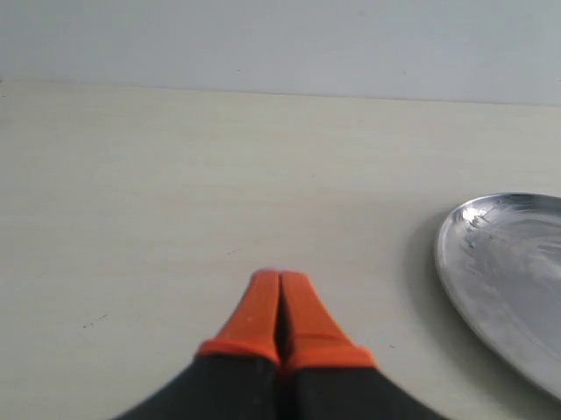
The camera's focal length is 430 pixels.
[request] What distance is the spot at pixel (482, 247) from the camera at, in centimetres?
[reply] Looks like 39.1 centimetres.
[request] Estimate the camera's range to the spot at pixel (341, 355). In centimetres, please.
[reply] 7.8 centimetres.
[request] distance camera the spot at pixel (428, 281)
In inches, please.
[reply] 14.2 inches or so.
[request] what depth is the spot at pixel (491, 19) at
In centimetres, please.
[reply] About 60.7 centimetres from the camera.
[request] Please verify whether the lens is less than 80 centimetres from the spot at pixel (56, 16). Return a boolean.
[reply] True
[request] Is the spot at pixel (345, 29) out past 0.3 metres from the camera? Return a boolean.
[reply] True
